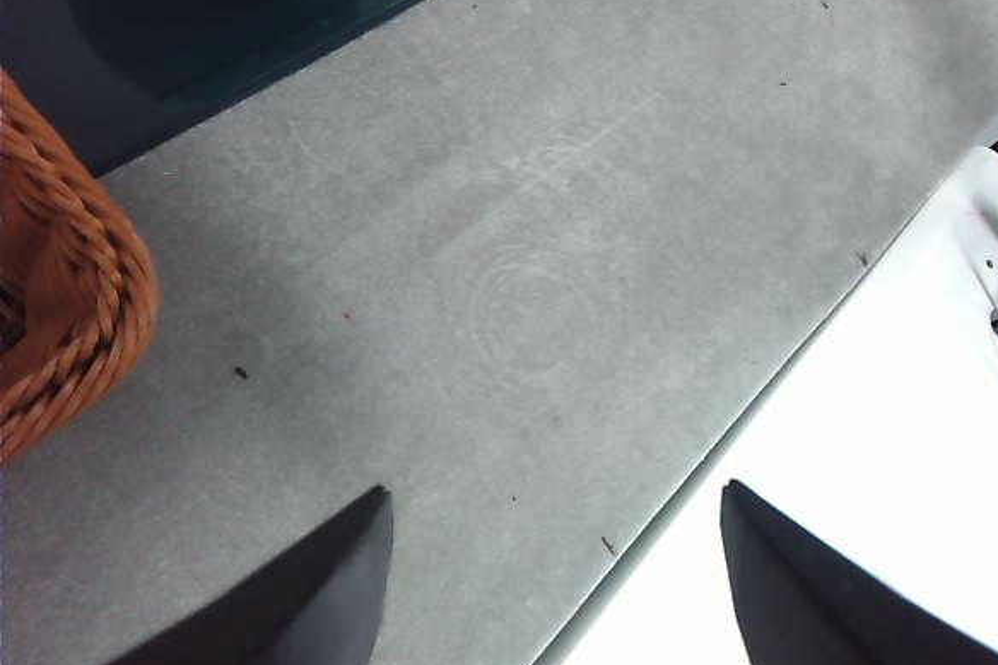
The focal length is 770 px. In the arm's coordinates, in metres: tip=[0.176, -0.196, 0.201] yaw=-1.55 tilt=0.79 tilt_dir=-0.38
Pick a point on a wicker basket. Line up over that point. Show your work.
Wicker basket: at (77, 276)
Where the gripper would land: (376, 565)
Gap right in the picture ≈ -0.098 m
Gap up in the picture ≈ 0.072 m
Picture right, in the arm's axes = (cos(yaw), sin(yaw)) = (cos(-1.55), sin(-1.55)) = (0.021, -1.000)
Picture up, in the arm's axes = (-sin(yaw), cos(yaw)) = (1.000, 0.021)
Move = gap right · picture right + gap up · picture up = -0.098 · (0.021, -1.000) + 0.072 · (1.000, 0.021) = (0.070, 0.100) m
Goal = tip + move = (0.176, -0.196) + (0.070, 0.100) = (0.246, -0.096) m
Length of the move = √(0.070² + 0.100²) = 0.122 m
Lined up before the move (within 0.02 m)? 0.122 ≥ 0.02, so no
